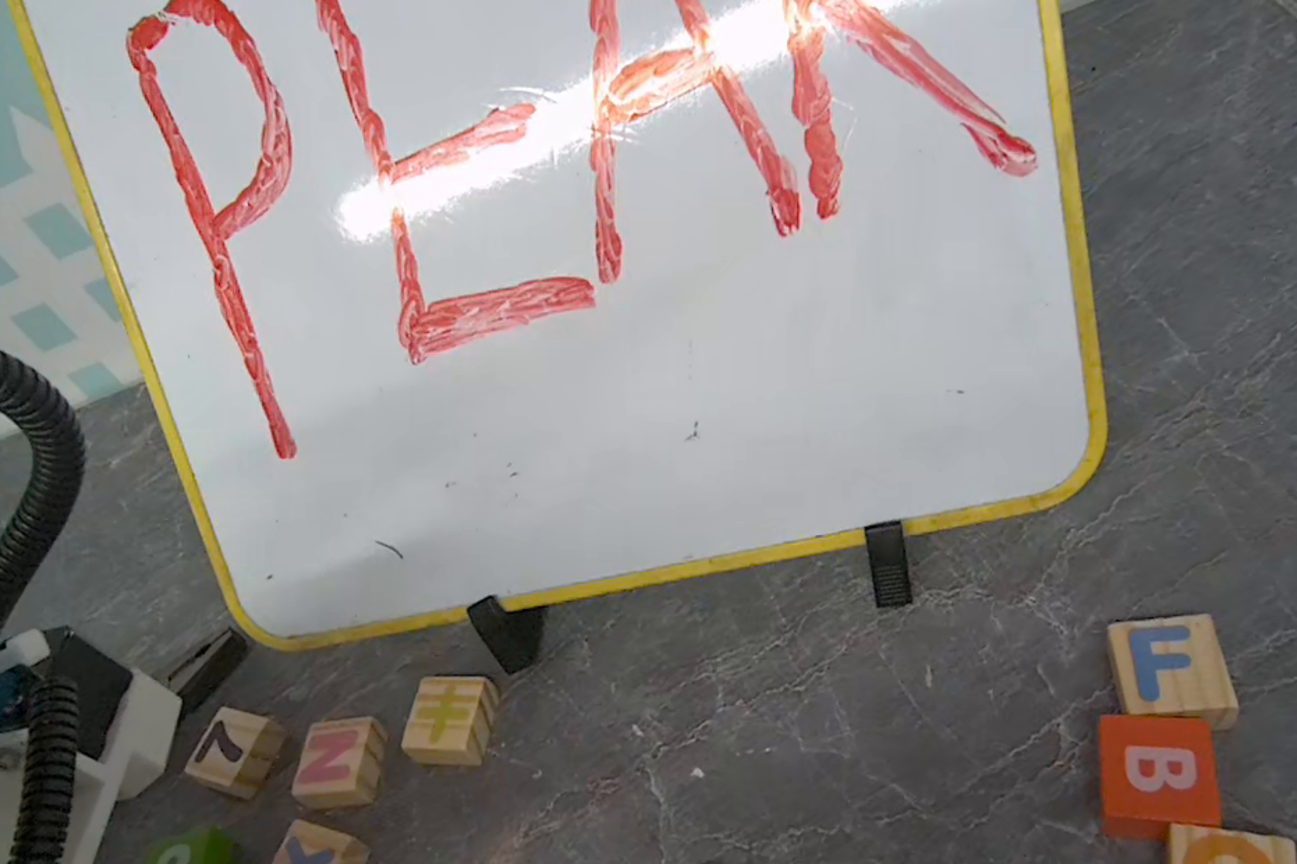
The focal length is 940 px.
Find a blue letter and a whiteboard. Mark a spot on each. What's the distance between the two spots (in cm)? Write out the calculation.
Blue letter: pixel (1154, 659), depth ≈ 29.2 cm
Whiteboard: pixel (569, 415), depth ≈ 36.2 cm
Offset in the image plane ≈ 20.5 cm
Depth offset = 36.2 − 29.2 = 7.0 cm
Straight-line distance = √(offset in the image plane² + depth offset²) = √(20.5² + 7.0²) = 21.7 cm
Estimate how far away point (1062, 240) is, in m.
0.311
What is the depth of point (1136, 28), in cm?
50.3
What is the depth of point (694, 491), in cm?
35.9
